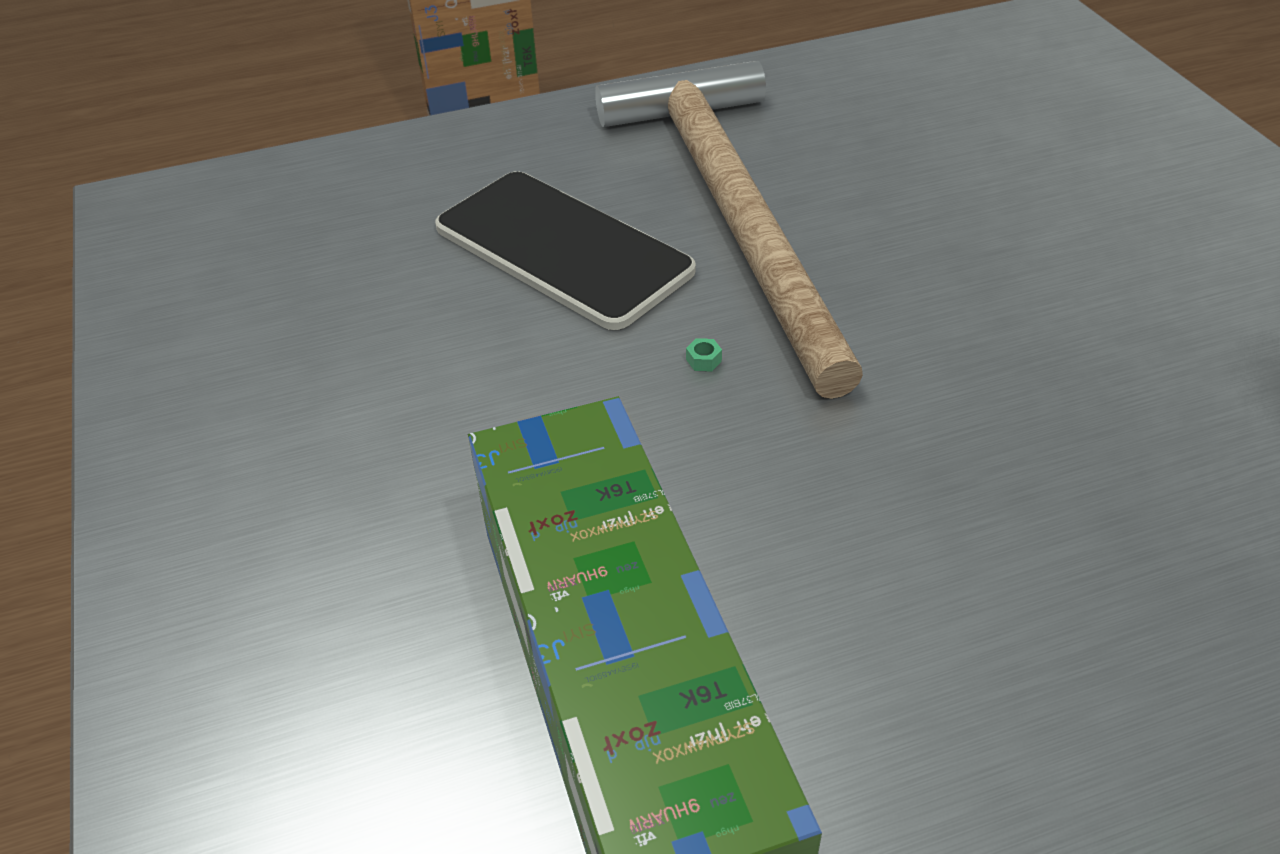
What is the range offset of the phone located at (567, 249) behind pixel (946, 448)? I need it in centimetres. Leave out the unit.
10.5

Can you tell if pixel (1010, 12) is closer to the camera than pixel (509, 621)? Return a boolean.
false

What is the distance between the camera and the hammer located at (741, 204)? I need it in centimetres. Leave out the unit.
65.8

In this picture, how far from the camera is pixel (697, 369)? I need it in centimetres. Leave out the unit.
59.6

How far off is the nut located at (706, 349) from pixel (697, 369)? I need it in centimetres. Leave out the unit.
1.4

